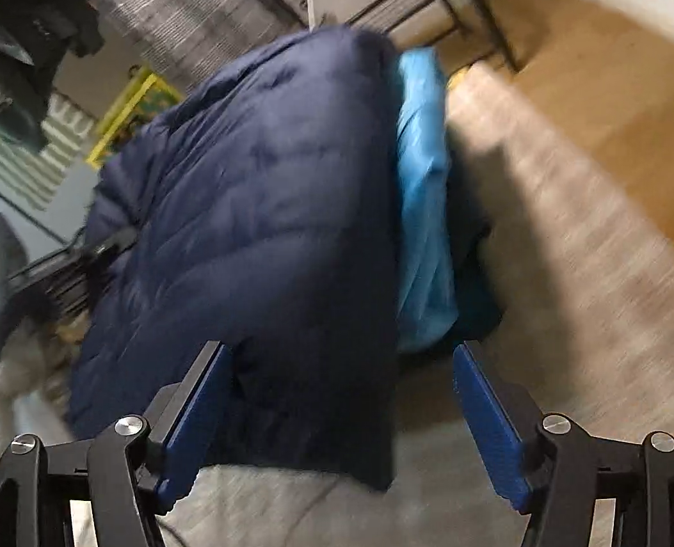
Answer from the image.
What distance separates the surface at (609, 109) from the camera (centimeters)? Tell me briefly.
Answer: In camera coordinates, the surface at (609, 109) has a depth of 56.3 cm.
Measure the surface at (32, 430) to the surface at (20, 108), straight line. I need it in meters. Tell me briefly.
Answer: From the surface at (32, 430) to the surface at (20, 108) it is 0.776 m.
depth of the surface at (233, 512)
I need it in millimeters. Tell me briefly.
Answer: From the lens, the surface at (233, 512) is about 234 mm away.
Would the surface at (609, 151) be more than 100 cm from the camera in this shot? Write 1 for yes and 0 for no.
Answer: 0
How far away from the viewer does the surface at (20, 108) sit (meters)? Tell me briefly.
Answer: Seen from the camera, the surface at (20, 108) lies at a depth of 0.616 m.
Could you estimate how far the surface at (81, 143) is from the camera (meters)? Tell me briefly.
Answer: In this image, the depth of the surface at (81, 143) is roughly 0.914 m.
